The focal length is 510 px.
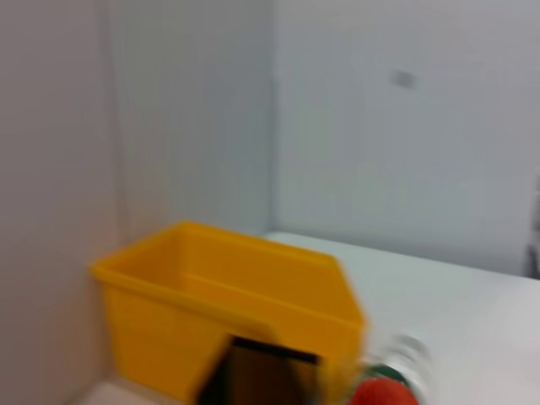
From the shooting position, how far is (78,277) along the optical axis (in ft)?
1.497

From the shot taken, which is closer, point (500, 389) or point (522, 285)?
point (500, 389)

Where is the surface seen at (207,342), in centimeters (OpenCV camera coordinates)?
(-4.8, 11.4, 42.8)

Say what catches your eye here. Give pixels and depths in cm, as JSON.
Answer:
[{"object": "pen holder", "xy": [257, 375], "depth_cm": 38.3}, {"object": "bin", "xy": [228, 311], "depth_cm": 39.9}]

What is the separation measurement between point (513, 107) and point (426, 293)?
0.296 m

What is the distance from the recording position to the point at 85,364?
482mm

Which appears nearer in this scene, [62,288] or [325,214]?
[62,288]

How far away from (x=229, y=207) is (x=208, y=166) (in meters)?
0.098

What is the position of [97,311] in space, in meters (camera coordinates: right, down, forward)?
(-0.156, 0.101, 0.485)

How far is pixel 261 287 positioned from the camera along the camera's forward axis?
53.8 centimetres

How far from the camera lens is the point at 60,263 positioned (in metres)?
0.435

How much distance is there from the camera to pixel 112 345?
0.496 meters

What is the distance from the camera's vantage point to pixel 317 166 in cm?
85.7

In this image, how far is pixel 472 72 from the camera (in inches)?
29.21

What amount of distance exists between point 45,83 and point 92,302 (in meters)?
0.201

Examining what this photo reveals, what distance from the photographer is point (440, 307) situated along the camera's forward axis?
65.8cm

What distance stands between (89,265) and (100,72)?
172 millimetres

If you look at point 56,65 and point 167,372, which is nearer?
point 56,65
